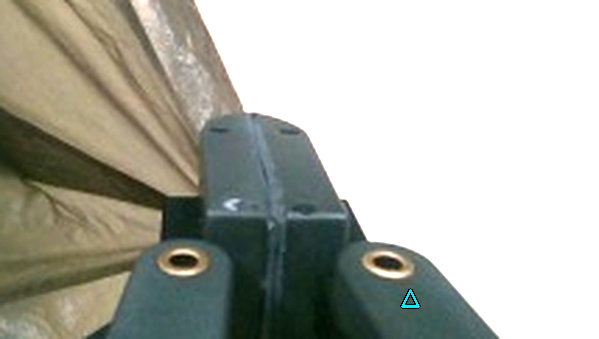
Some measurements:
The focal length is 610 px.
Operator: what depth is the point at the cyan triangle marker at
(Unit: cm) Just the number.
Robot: 6.8
